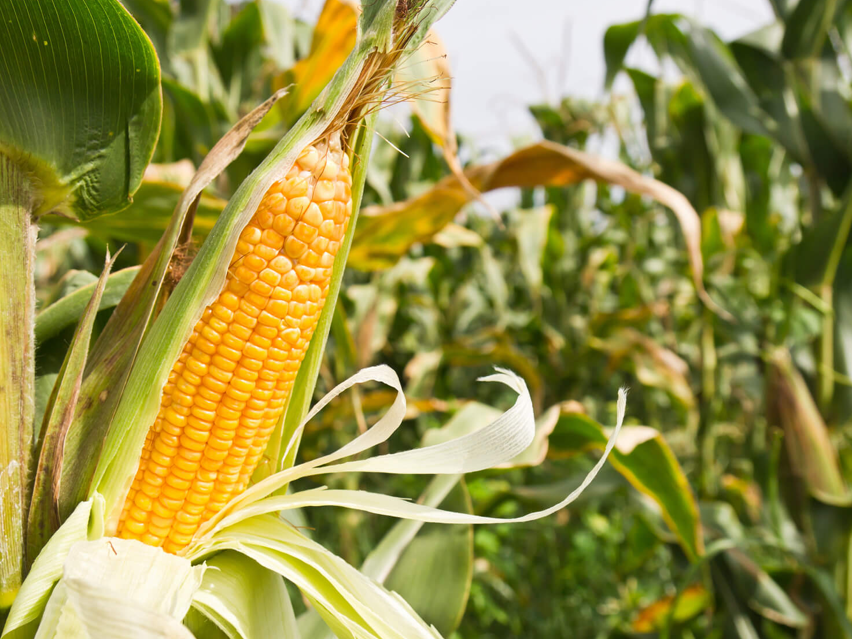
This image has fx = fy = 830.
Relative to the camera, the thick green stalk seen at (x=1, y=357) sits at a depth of 27 cm.
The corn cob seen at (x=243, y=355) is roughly 4 cm across.
